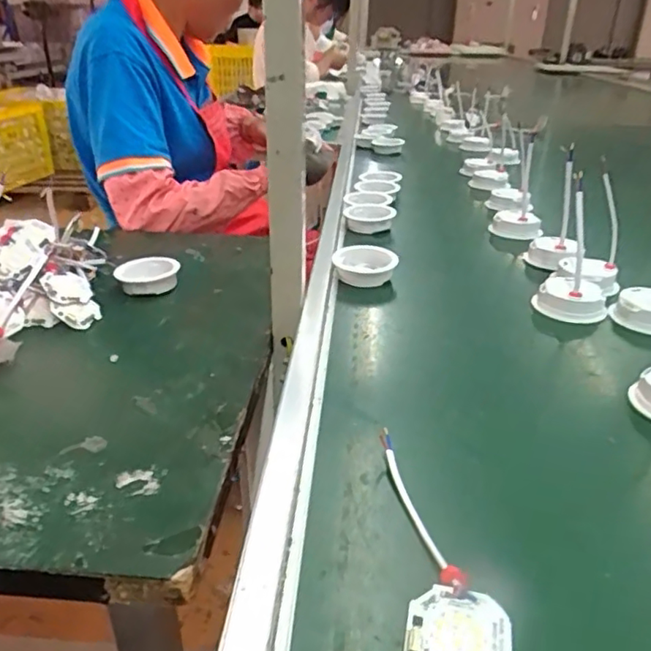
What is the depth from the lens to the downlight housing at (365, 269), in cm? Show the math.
Edges: (331, 261), (398, 261)
True span across the view ≈ 7.8 cm
Span in pixels = 398 - 331 = 67 px
Focal length ≈ 590 px
Depth = focal length · true span / span in pixels = 590 · 7.8 / 67 = 68.7 cm
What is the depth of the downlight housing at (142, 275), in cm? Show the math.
Edges: (112, 275), (177, 275)
True span across the view ≈ 7.6 cm
Span in pixels = 177 - 112 = 65 px
Depth = focal length · true span / span in pixels = 590 · 7.6 / 65 = 69.0 cm
